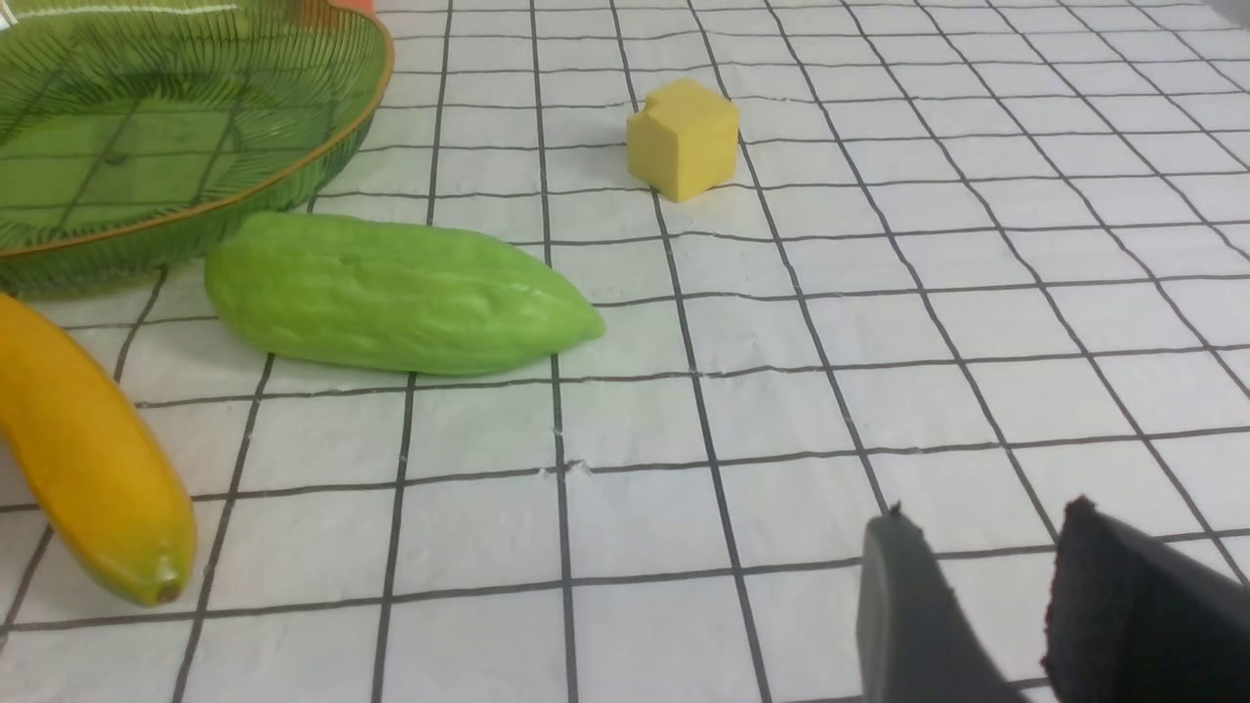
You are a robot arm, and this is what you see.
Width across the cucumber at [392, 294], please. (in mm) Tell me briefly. The true width of the cucumber at [392, 294] is 48 millimeters.
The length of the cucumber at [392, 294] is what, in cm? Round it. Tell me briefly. The real-world length of the cucumber at [392, 294] comes to approximately 13 centimeters.
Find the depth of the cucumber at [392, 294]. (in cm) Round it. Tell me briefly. The estimated depth of the cucumber at [392, 294] from the camera is 28 centimeters.
